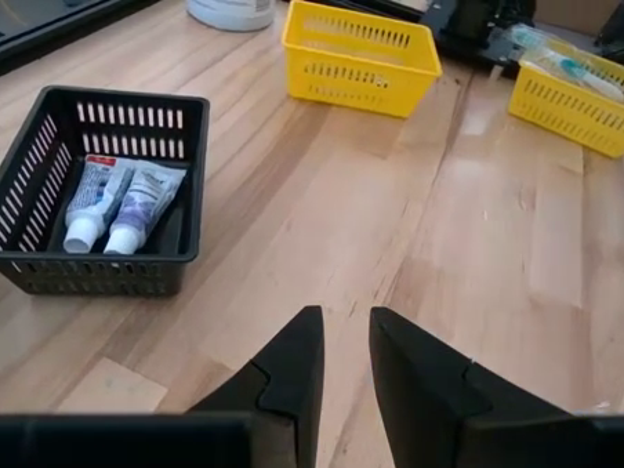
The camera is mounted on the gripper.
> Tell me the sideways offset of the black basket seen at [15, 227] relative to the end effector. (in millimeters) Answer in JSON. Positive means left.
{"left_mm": 176}
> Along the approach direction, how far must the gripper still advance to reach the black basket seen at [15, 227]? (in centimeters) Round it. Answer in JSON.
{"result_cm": 14}
